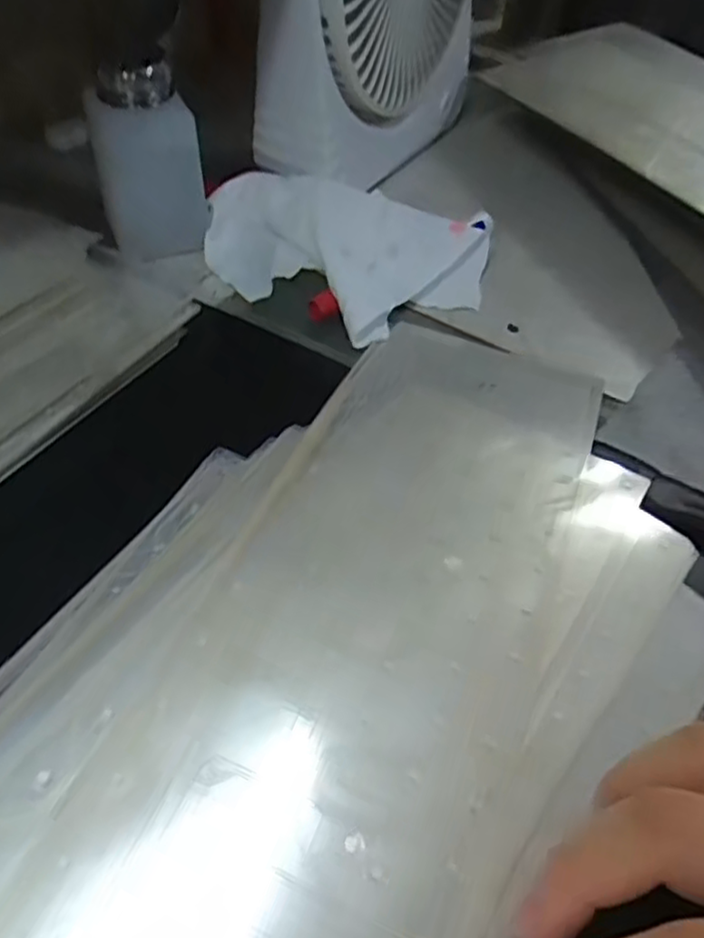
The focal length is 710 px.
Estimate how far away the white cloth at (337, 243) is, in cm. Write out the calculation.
Edge pixels: (204, 238), (481, 298)
Actual span: about 15.8 cm
Apparent span = sqrt((481 - 204)^2 + (298 - 238)^2) = 283 px
Distance = focal length * actual span / apparent span = 710 * 15.8 / 283 = 39.6 cm
